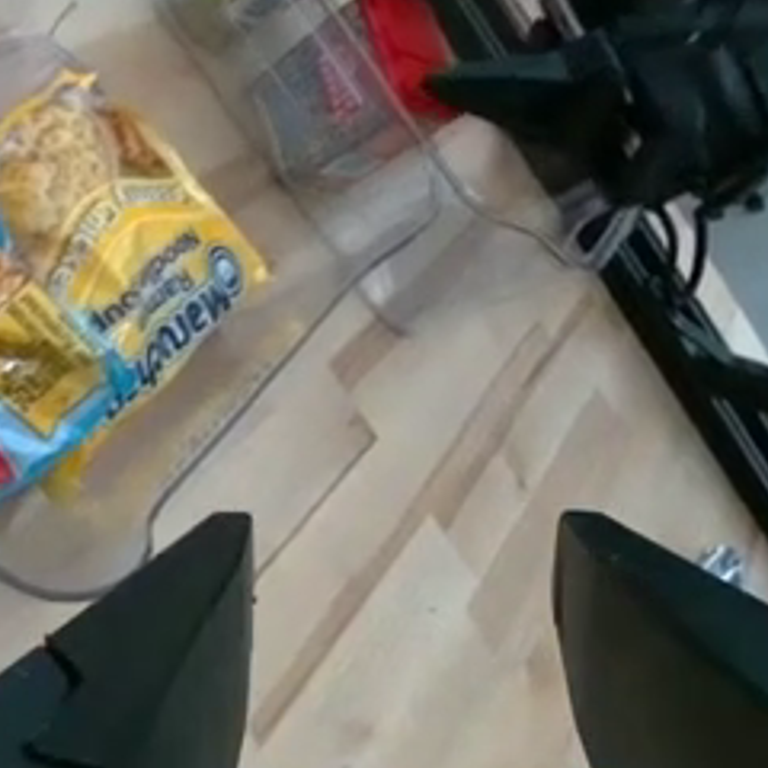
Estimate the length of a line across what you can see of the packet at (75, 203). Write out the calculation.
True span ~ 10.2 cm
Edges: (6, 120), (194, 346)
Span in pixels = sqrt((194 - 6)**2 + (346 - 120)**2) = 294 px
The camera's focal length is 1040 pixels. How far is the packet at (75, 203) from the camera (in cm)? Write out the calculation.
Distance from the camera = focal length * true span / span in pixels = 1040 * 10.2 / 294 = 36.1 cm
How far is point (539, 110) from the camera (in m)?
0.43
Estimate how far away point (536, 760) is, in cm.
48.3
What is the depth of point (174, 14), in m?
0.49
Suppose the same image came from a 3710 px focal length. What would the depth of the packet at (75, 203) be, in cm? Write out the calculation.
Distance from the camera = focal length * true span / span in pixels = 3710 * 10.2 / 294 = 128.7 cm
